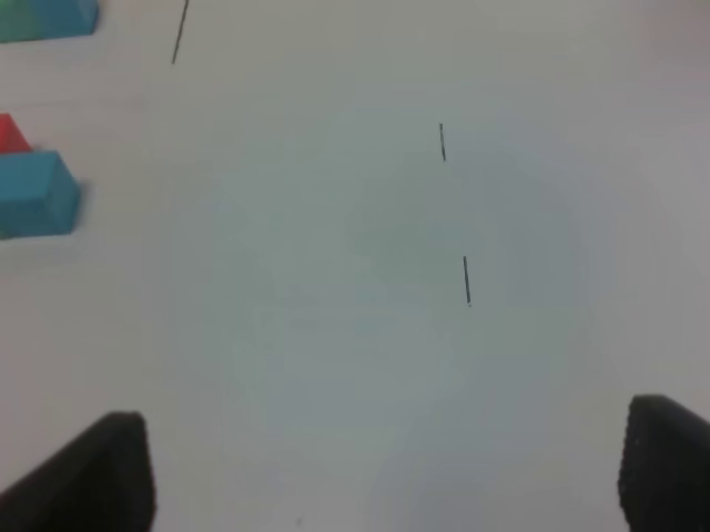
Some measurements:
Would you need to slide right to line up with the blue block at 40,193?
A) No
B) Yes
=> A) No
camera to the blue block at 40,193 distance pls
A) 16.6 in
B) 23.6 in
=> A) 16.6 in
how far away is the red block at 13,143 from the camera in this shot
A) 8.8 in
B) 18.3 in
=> B) 18.3 in
